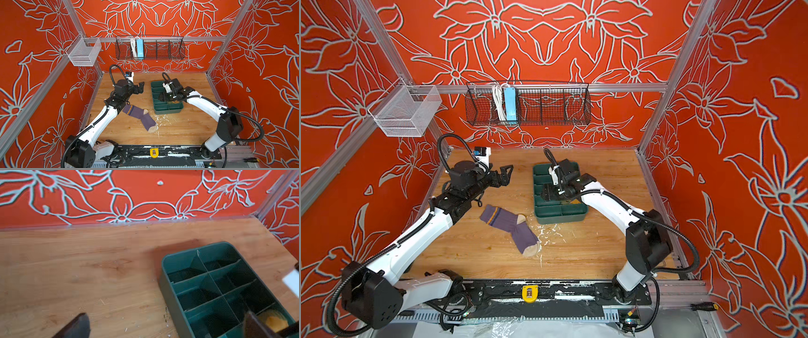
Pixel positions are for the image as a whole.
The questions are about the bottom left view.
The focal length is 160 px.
Report the distance the green divided tray near 170,302 lies ahead of the fingertips along the gripper's heading. Measure in inches. Round it. Answer in a sentence. Only counting the approach direction, the green divided tray near 170,302 is forward of the fingertip plane by 7 inches.
